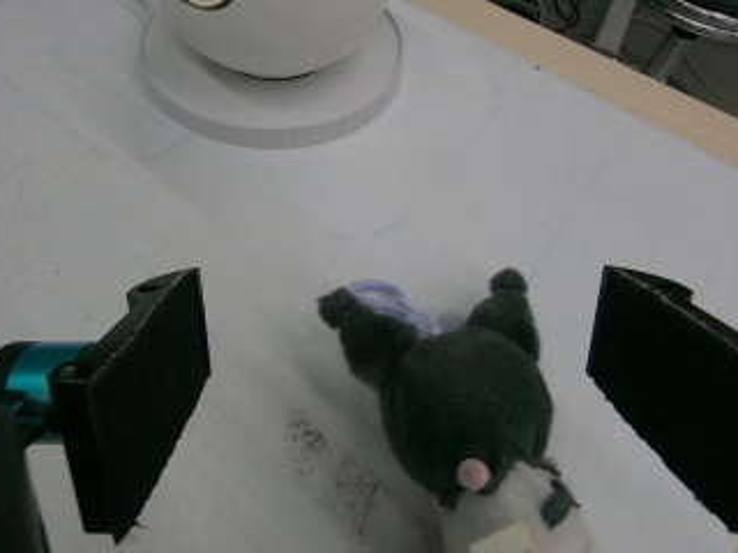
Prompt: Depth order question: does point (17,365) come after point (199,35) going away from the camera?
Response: No.

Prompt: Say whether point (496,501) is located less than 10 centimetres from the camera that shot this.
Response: No.

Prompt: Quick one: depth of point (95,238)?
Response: About 24.5 centimetres from the camera.

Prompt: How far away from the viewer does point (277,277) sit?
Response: Approximately 24.5 centimetres.

